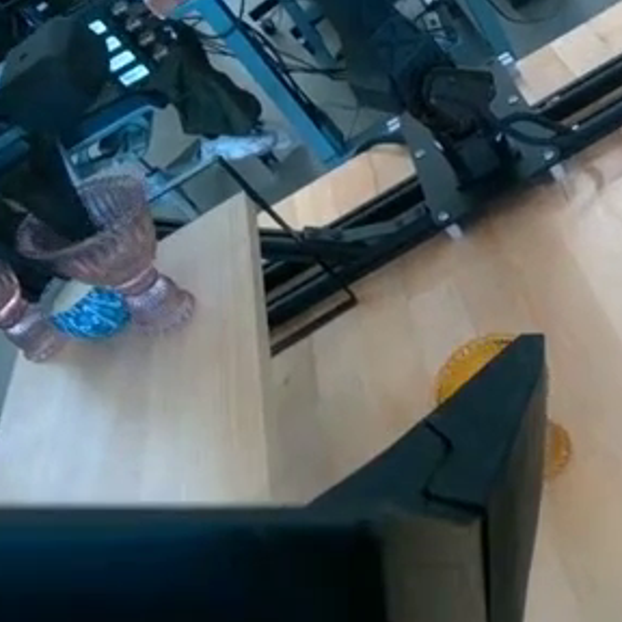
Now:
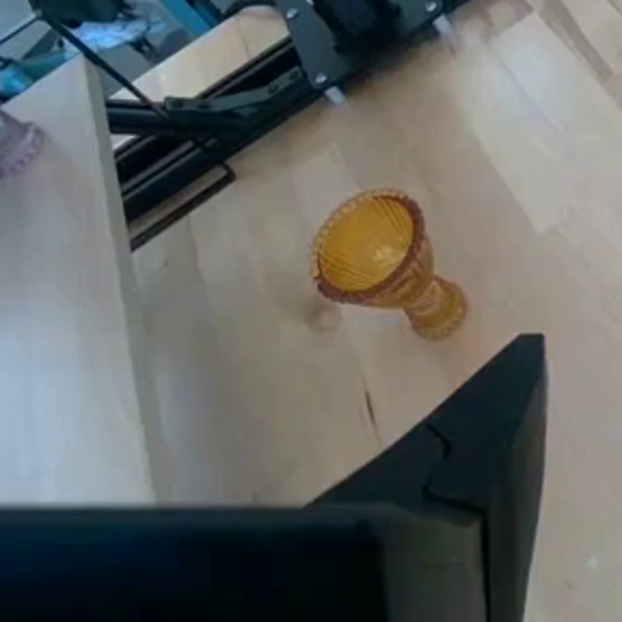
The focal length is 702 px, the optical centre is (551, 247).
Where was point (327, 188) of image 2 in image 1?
[442, 320]
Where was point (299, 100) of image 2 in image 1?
[420, 234]
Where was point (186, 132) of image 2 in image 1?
[318, 259]
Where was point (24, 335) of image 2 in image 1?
[176, 453]
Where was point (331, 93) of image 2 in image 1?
[451, 230]
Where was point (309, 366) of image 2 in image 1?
hidden
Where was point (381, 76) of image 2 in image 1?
[498, 216]
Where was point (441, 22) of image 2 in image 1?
[557, 169]
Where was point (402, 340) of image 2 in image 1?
hidden
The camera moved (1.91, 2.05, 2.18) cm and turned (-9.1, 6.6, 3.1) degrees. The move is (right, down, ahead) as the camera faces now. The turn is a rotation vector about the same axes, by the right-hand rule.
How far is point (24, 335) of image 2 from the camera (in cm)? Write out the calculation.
Match in image 1: (176, 453)
Lens distortion: too large to triangulate
Estimated depth ≈ 34.0 cm
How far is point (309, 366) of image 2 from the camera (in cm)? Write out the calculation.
Match in image 1: hidden, so can't triangulate
Estimated depth ≈ 46.1 cm
